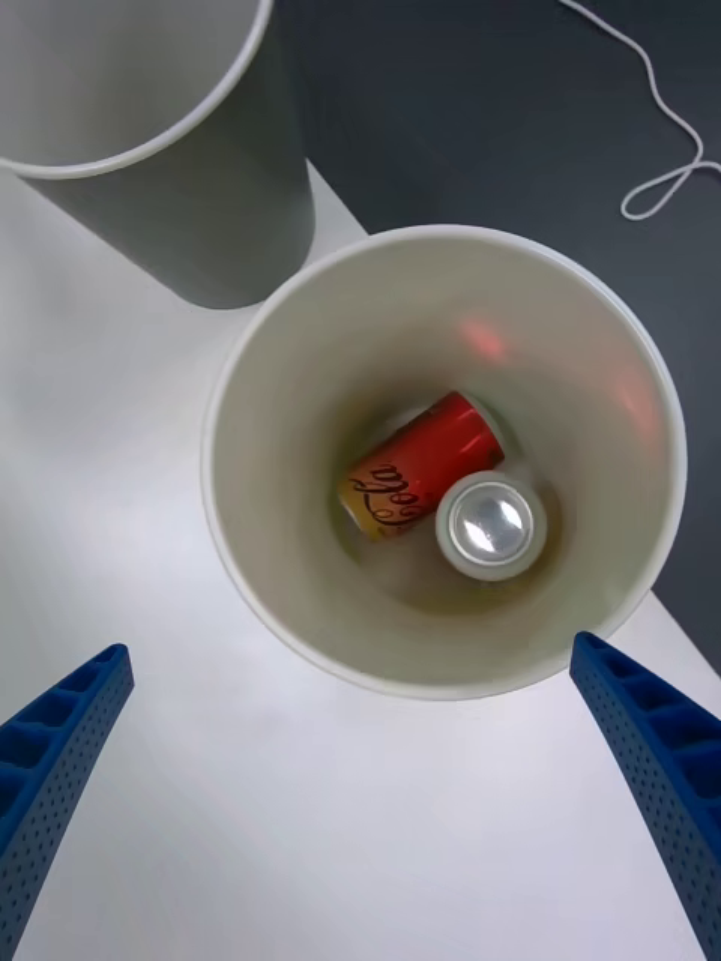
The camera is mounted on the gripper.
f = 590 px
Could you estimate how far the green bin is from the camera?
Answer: Close to 32.9 centimetres.
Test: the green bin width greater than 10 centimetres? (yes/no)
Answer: Yes.
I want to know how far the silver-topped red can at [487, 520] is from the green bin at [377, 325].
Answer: Just about 13.1 centimetres.
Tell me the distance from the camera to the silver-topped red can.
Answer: Close to 35.4 centimetres.
